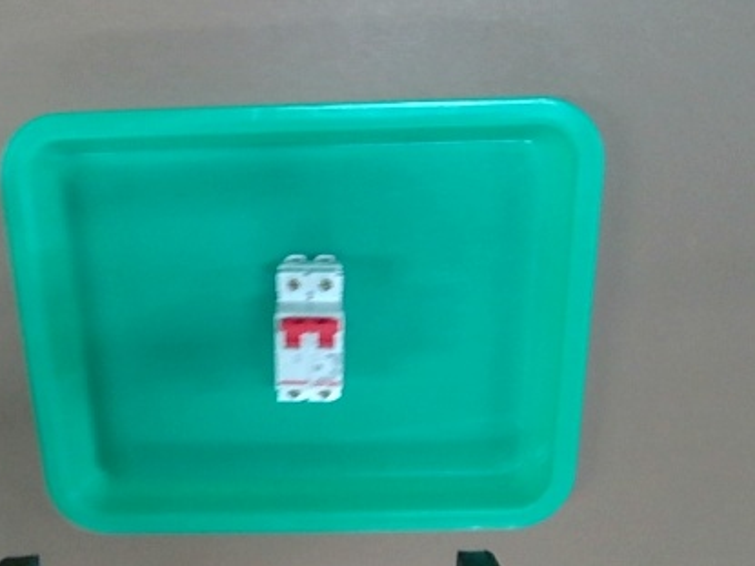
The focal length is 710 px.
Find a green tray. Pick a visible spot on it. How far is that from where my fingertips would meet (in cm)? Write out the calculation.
Where the fingertips would meet: pixel (249, 565), depth ≈ 16.4 cm
Green tray: pixel (155, 222), depth ≈ 42.4 cm
Ahead = object depth - fingertip depth = 42.4 - 16.4 = 26.0 cm
Right of the fingertips ≈ -7.3 cm
Down from the fingertips ≈ -11.1 cm
Distance = sqrt(ahead^2 + right^2 + down^2) = sqrt(26.0^2 + (-7.3)^2 + (-11.1)^2) = 29.2 cm
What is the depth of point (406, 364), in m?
0.447
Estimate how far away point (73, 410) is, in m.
0.450
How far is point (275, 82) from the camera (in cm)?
39.9
